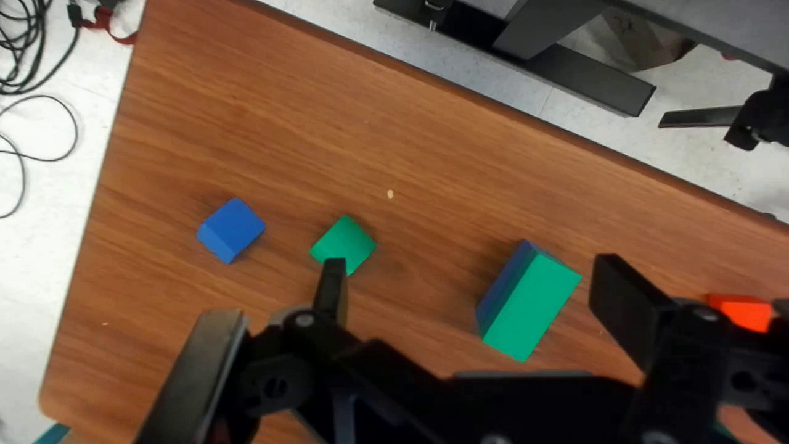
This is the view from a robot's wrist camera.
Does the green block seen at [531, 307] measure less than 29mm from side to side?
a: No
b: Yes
a
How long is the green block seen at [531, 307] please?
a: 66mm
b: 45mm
a
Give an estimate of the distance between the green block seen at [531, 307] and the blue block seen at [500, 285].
30mm
